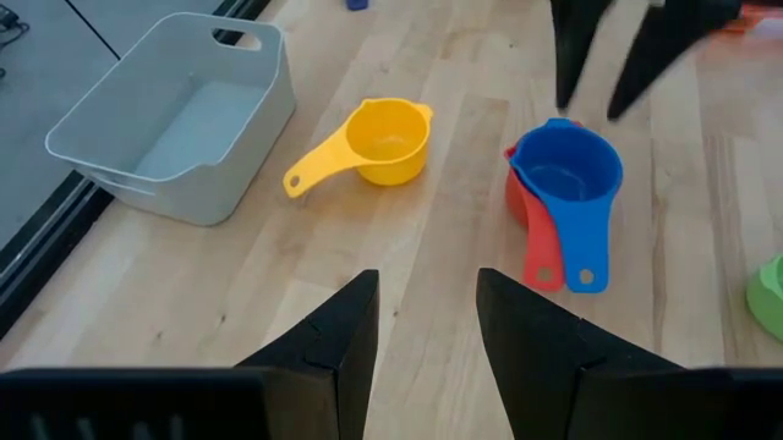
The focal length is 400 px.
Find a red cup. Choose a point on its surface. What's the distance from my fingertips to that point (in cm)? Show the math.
Where the fingertips would meet: pixel (431, 293), depth ≈ 11.0 cm
Red cup: pixel (534, 238), depth ≈ 28.4 cm
Forward = object depth − fingertip depth = 28.4 − 11.0 = 17.4 cm
Right of the fingertips ≈ 9.0 cm
Down from the fingertips ≈ -0.8 cm
Total distance = √(forward² + right² + down²) = √(17.4² + 9.0² + (-0.8)²) = 19.6 cm
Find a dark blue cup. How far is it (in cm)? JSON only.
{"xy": [565, 174], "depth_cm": 35.1}
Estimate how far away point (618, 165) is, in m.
0.301
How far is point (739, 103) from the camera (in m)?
0.403
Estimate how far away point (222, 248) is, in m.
0.351
